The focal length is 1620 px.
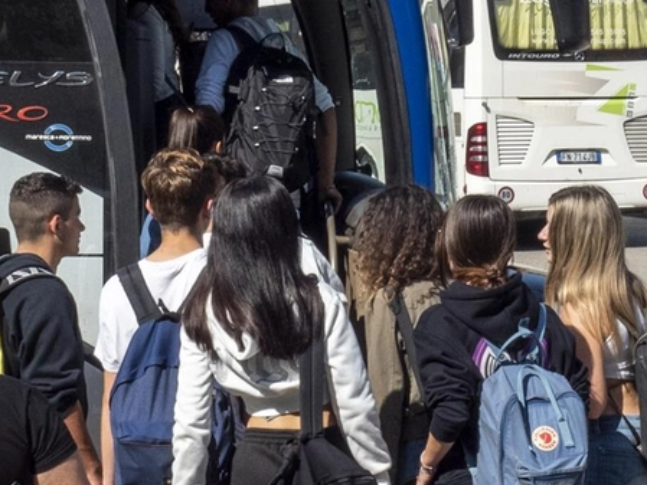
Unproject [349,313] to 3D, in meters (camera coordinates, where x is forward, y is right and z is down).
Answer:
(4.72, 0.08, 0.20)

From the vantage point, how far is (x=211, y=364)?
4222 mm

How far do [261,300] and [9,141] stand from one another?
155 cm

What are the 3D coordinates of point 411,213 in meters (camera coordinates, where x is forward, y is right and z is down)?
(4.54, 0.25, -0.08)

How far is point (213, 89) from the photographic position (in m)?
6.13

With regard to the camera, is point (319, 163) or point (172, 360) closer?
point (172, 360)

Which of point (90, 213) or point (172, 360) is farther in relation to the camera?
point (90, 213)

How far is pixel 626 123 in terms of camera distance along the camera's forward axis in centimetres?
1856

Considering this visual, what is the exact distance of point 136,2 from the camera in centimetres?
625

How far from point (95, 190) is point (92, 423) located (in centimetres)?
76

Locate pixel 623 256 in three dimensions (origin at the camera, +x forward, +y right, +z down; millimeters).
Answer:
(4882, 907, 43)

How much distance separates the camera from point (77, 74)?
17.4ft

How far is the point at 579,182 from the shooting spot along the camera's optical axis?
18.1 m

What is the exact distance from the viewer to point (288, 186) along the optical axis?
5965 millimetres

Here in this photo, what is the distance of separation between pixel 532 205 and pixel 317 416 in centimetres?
1437

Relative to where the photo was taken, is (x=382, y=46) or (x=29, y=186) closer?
(x=29, y=186)

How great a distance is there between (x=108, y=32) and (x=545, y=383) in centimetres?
196

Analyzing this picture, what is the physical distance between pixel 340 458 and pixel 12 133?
181 cm

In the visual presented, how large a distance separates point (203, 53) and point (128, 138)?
133 centimetres

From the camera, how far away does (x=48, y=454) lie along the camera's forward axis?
341 centimetres

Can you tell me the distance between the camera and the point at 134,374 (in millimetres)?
4390
